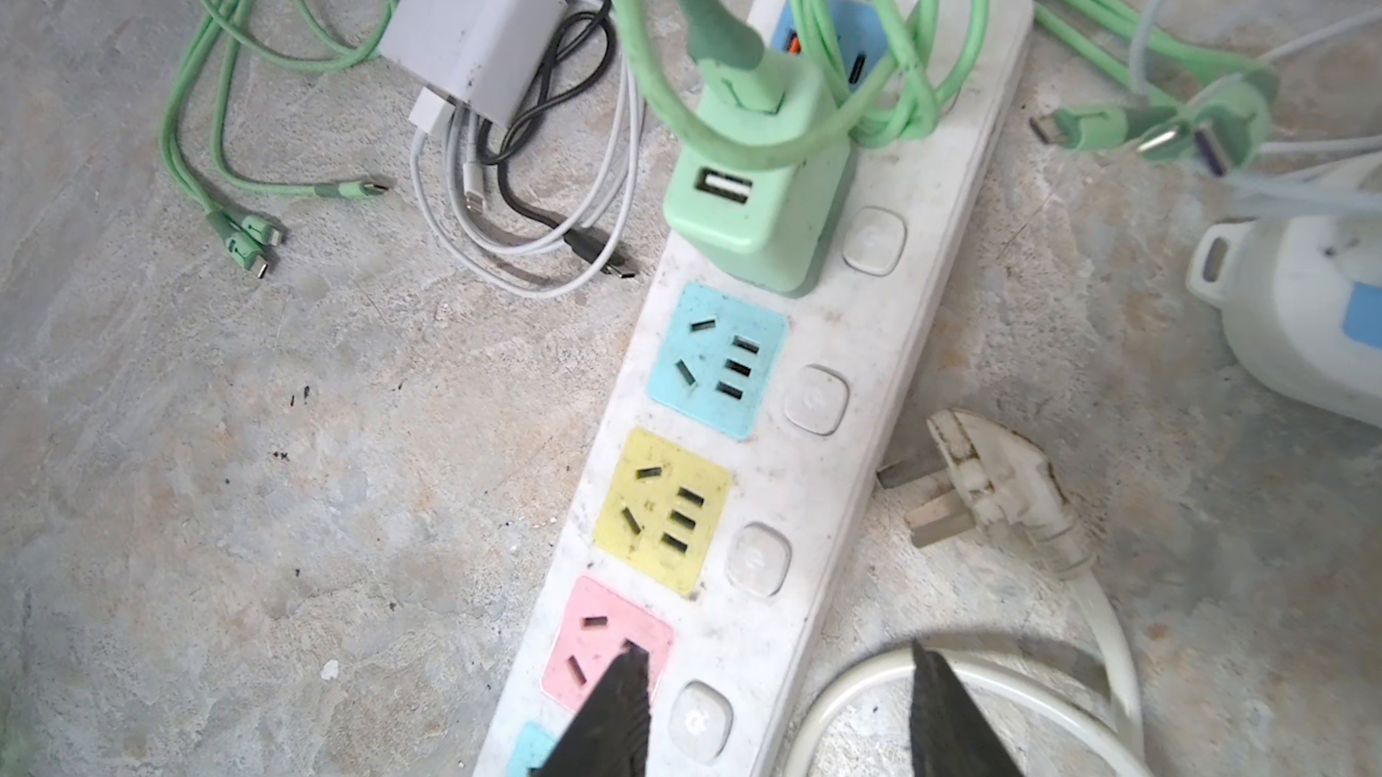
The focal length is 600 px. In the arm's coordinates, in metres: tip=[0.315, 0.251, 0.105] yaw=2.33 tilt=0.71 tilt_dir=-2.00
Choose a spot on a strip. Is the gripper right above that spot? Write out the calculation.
Strip: at (916, 289)
Going straight down, the gripper lands at: (861, 581)
Gap right in the image ≈ 0.022 m
Gap up in the image ≈ 0.074 m
Image right, in the arm's axes = (cos(yaw), sin(yaw)) = (cos(2.33), sin(2.33)) = (-0.688, 0.725)
Image up, in the arm's axes = (-sin(yaw), cos(yaw)) = (-0.725, -0.688)
Move = gap right × image right + gap up × image up = 0.022 × (-0.688, 0.725) + 0.074 × (-0.725, -0.688) = (-0.069, -0.035) m
Target = tip + move = (0.315, 0.251) + (-0.069, -0.035) = (0.246, 0.216) m
Length of the move = √((-0.069)² + (-0.035)²) = 0.077 m
Lined up (within 0.02 m)? 0.077 ≥ 0.02, so no
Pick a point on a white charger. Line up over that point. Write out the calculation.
White charger: at (471, 20)
Going straight down, the gripper lands at: (861, 581)
Gap right in the image ≈ -0.124 m
Gap up in the image ≈ 0.174 m
Image right, in the arm's axes = (cos(yaw), sin(yaw)) = (cos(2.33), sin(2.33)) = (-0.688, 0.725)
Image up, in the arm's axes = (-sin(yaw), cos(yaw)) = (-0.725, -0.688)
Move = gap right × image right + gap up × image up = -0.124 × (-0.688, 0.725) + 0.174 × (-0.725, -0.688) = (-0.041, -0.210) m
Target = tip + move = (0.315, 0.251) + (-0.041, -0.210) = (0.274, 0.041) m
Length of the move = √((-0.041)² + (-0.210)²) = 0.214 m
Already lined up (within 0.02 m)? 0.214 ≥ 0.02, so no
